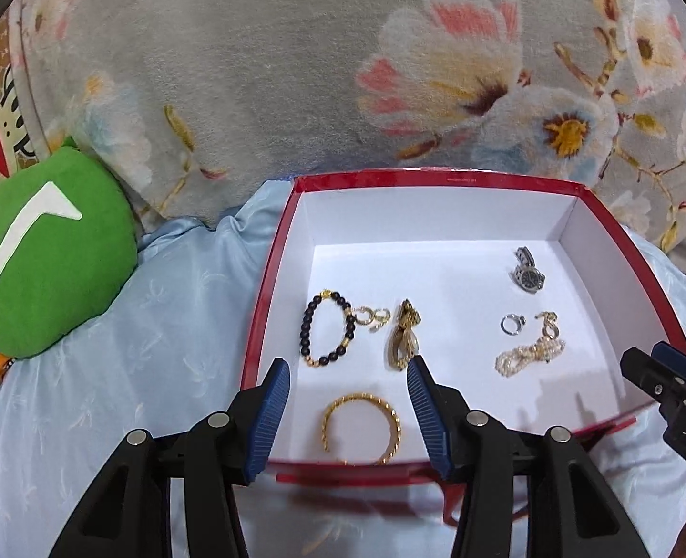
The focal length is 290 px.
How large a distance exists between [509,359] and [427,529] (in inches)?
6.02

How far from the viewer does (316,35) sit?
0.210 metres

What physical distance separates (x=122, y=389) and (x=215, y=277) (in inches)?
6.06

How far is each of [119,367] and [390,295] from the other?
285mm

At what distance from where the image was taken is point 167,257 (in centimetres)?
33.7

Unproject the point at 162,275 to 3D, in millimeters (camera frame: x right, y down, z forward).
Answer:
(-221, -6, 312)

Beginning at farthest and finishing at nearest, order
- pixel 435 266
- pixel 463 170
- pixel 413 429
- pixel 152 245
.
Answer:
pixel 152 245 → pixel 435 266 → pixel 463 170 → pixel 413 429

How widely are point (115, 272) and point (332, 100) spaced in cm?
35.3

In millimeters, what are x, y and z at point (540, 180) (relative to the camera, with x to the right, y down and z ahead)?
(208, -106, 247)

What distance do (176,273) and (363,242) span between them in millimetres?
224

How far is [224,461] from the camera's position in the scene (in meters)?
0.062

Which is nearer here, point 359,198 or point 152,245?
point 359,198

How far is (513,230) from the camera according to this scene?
299 millimetres

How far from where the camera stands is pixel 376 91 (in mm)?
259

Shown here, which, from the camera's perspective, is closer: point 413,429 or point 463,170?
point 413,429

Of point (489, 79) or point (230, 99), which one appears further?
point (230, 99)

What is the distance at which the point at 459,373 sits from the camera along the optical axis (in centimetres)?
21.3

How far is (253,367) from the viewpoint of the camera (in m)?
0.143

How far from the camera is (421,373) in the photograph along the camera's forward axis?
103 mm

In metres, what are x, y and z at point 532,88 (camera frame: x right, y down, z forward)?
(0.206, -0.211, 0.221)

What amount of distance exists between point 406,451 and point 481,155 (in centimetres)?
32.7

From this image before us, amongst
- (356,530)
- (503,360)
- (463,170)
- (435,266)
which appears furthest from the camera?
(435,266)

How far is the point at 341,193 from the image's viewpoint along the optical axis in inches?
10.96
